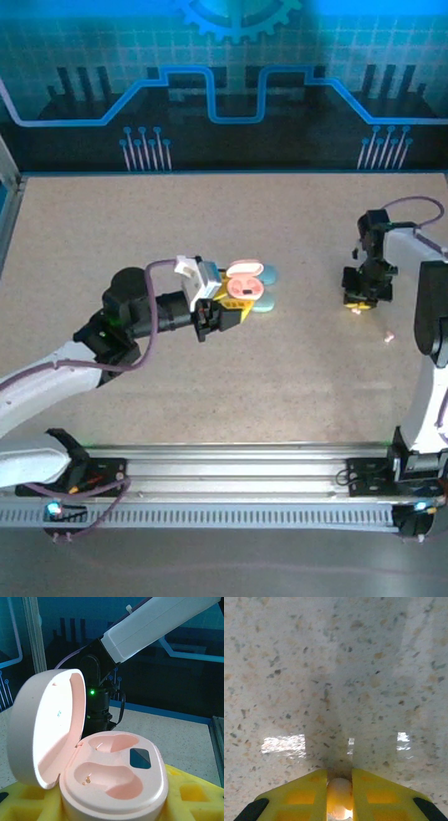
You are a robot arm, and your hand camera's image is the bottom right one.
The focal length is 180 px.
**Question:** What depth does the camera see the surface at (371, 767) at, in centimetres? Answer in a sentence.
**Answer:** In camera coordinates, the surface at (371, 767) has a depth of 9.0 cm.

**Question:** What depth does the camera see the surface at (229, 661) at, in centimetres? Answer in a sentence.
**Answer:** In camera coordinates, the surface at (229, 661) has a depth of 7.6 cm.

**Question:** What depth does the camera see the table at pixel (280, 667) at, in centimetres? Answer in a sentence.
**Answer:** In camera coordinates, the table at pixel (280, 667) has a depth of 7.4 cm.

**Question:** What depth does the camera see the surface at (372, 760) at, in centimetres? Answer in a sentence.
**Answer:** In camera coordinates, the surface at (372, 760) has a depth of 8.8 cm.

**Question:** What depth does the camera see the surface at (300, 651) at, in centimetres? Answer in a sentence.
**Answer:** In camera coordinates, the surface at (300, 651) has a depth of 7.1 cm.

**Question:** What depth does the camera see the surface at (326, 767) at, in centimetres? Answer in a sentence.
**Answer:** In camera coordinates, the surface at (326, 767) has a depth of 9.3 cm.

